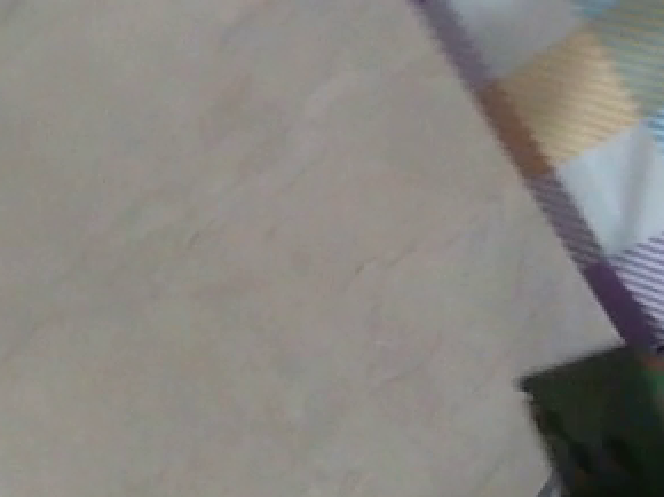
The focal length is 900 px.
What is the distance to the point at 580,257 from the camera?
747 mm

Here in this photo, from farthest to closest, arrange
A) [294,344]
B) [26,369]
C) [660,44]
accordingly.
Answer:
[660,44] > [294,344] > [26,369]

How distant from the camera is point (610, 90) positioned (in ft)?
2.291

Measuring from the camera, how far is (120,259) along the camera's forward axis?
1.407 ft

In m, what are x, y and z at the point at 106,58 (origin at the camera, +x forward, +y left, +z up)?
(0.470, 0.117, 0.098)

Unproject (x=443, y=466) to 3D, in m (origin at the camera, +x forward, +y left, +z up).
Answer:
(0.514, -0.064, -0.125)

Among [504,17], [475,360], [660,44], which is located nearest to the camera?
[475,360]

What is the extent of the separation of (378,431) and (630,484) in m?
0.344

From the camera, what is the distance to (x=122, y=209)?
441 mm

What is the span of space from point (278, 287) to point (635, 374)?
1.127 ft

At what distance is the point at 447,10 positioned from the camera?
74.8 centimetres

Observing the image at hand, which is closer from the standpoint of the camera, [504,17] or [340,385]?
[340,385]

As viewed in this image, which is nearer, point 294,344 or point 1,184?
point 1,184

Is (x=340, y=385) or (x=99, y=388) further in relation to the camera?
(x=340, y=385)

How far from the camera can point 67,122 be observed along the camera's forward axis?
17.31 inches

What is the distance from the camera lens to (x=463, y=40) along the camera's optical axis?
2.455ft

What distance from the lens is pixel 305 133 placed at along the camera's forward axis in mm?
548

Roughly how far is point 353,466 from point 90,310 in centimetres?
16.1

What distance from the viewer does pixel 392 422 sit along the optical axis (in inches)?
19.73

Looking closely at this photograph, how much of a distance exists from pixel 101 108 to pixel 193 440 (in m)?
0.172

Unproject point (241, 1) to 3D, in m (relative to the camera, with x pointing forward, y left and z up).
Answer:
(0.557, 0.055, 0.152)

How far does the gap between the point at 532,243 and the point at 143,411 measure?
356 mm

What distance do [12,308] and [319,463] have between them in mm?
171
